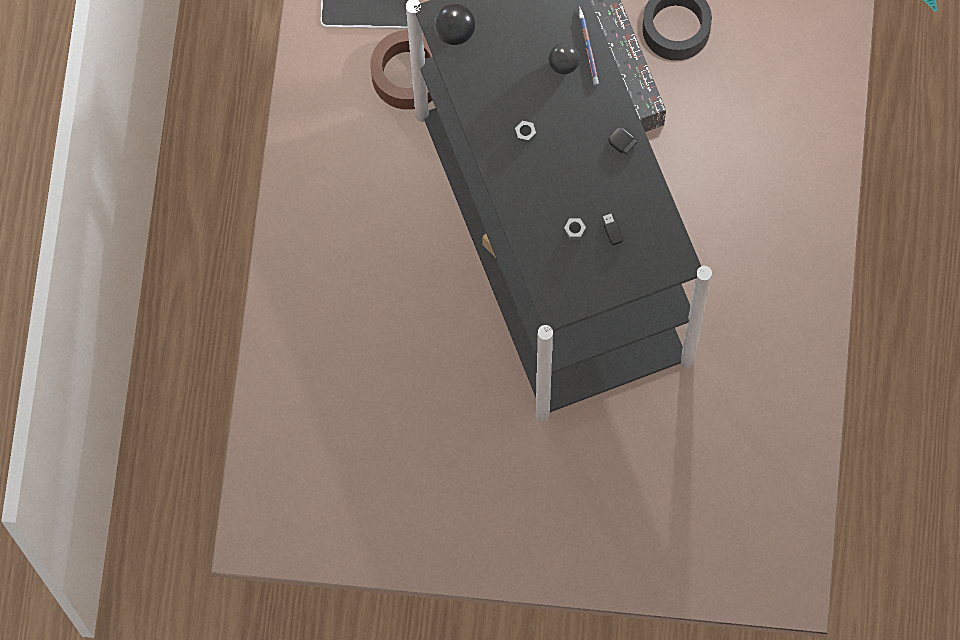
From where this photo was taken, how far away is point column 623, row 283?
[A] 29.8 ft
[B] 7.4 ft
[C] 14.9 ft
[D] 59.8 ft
C
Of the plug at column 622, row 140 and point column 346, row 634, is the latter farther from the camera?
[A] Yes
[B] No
A
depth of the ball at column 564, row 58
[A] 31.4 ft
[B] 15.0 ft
B
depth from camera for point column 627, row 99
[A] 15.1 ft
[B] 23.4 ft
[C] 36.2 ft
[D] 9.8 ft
A
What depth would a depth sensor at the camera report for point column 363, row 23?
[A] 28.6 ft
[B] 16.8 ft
B
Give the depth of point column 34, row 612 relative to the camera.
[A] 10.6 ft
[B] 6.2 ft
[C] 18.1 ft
C
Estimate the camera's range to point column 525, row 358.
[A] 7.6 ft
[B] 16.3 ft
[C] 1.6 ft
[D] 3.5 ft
B
